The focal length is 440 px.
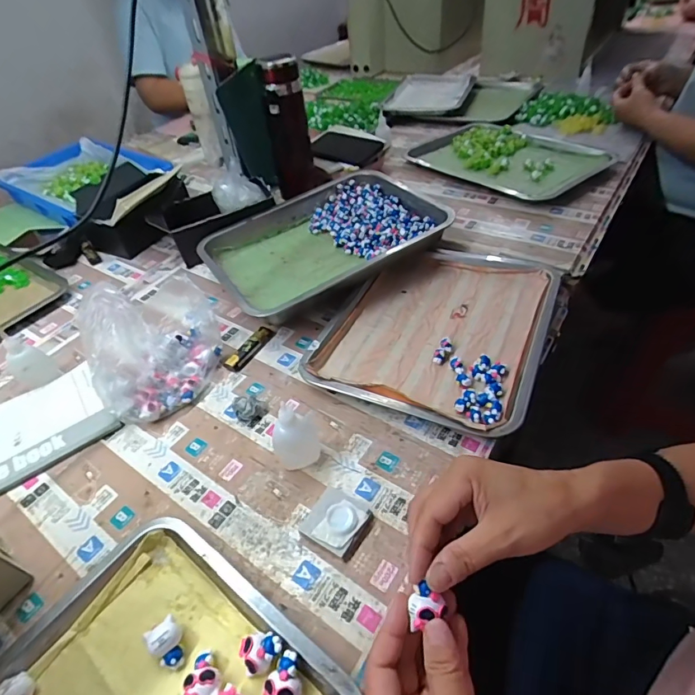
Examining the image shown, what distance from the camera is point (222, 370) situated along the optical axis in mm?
566

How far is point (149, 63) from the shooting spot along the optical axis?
1197 millimetres

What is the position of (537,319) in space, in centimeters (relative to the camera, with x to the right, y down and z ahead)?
(23.1, -3.4, 53.4)

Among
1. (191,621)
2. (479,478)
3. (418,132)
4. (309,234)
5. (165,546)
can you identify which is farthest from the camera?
(418,132)

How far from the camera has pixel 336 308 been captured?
2.071 feet

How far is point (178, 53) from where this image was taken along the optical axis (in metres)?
1.149

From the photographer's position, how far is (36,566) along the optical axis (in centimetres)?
40.5

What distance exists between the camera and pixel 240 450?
1.557 ft

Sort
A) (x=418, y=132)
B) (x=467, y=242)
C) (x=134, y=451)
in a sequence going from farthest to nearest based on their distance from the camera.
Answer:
1. (x=418, y=132)
2. (x=467, y=242)
3. (x=134, y=451)

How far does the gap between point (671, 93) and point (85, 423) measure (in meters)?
1.179

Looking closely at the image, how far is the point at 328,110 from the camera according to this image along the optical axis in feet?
3.212

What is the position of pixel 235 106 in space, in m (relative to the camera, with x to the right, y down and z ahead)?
(-0.175, -0.375, 0.684)

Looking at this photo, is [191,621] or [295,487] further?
[295,487]

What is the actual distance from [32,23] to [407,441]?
6.262 feet

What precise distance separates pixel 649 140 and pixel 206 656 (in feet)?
3.486

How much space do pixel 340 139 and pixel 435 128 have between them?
22.4 centimetres

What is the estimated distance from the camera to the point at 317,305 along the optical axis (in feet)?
2.035

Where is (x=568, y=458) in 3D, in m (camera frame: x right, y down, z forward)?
(0.698, 0.349, 1.388)

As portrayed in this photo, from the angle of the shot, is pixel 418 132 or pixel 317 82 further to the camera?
pixel 317 82

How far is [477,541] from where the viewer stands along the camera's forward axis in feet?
0.927

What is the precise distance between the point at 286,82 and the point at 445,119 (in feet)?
1.318

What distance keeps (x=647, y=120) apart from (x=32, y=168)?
125.3 cm

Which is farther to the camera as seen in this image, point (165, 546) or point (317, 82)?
point (317, 82)
